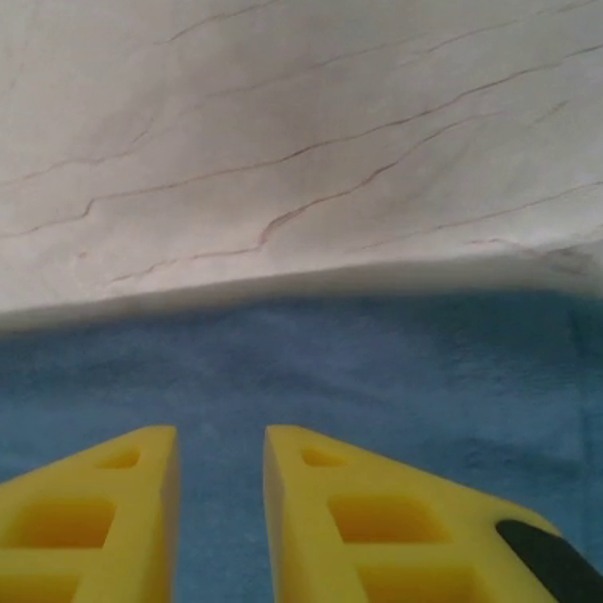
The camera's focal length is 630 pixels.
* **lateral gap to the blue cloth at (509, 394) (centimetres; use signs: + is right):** +6
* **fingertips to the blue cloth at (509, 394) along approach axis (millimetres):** 24
